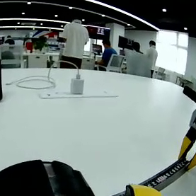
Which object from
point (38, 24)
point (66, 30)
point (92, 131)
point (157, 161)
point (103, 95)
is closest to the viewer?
point (157, 161)

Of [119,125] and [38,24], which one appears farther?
[38,24]

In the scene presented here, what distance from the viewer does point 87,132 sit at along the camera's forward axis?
0.966ft

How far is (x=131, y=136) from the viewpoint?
31.2cm

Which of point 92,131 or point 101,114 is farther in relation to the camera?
point 101,114

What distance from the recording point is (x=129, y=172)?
209mm

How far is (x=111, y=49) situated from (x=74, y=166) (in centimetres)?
362.6

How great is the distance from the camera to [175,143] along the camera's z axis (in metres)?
0.319

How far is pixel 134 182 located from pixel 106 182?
0.044m

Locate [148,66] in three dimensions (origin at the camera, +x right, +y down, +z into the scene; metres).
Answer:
(0.632, -0.386, 1.746)

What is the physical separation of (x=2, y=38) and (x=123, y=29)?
549.4cm

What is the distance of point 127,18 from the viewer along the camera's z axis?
5.810 meters

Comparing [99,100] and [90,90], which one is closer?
[99,100]

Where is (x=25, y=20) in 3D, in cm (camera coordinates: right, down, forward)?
(-267.0, -329.7, 503.8)

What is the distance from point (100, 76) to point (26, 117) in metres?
0.726

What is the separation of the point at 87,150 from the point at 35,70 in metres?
0.778

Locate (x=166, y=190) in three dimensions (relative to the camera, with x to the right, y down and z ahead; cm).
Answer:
(11.7, 12.9, 18.1)

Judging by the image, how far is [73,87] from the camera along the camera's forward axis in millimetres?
502

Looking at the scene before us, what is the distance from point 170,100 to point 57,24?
6.156 metres

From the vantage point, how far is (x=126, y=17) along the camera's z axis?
5.772 meters

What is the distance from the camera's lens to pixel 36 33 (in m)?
5.312

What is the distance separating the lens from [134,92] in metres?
0.710

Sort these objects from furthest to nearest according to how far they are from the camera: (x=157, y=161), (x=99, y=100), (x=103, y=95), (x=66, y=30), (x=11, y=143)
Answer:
(x=66, y=30) → (x=103, y=95) → (x=99, y=100) → (x=157, y=161) → (x=11, y=143)
